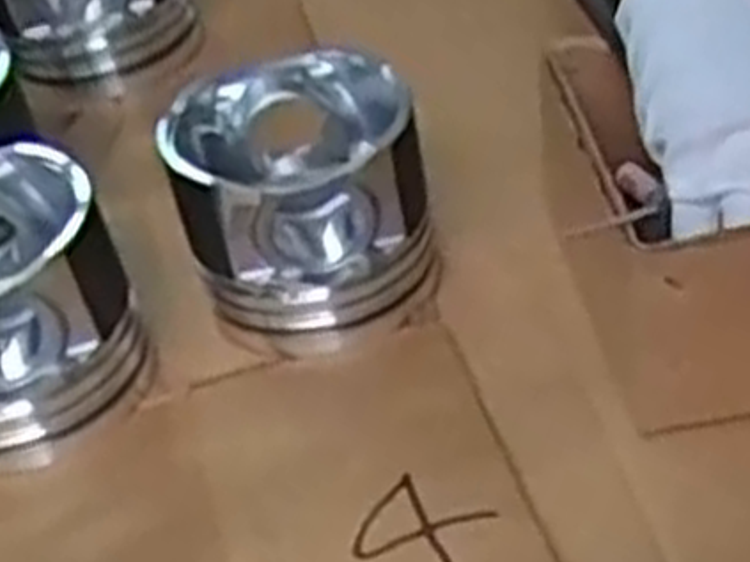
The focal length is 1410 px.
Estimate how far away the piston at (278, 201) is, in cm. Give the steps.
Edge pixels: (252, 62), (341, 346)
Real size ≈ 13.7 cm
Size in pixels = √((341 - 252)² + (346 - 62)²) = 298 px
Distance = focal length × real size / size in pixels = 1410 × 13.7 / 298 = 64.8 cm
